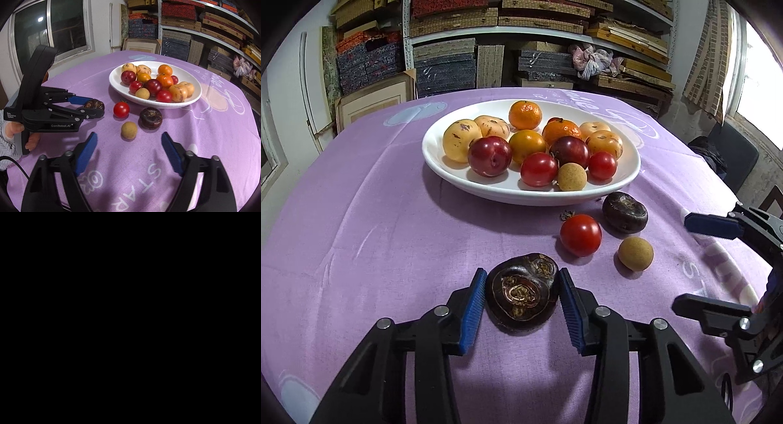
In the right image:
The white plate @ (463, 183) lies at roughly 14.0 cm from the camera.
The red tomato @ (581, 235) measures 3.0 cm across.
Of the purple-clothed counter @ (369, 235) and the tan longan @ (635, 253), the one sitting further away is the purple-clothed counter.
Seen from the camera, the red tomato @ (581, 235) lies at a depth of 13.4 cm.
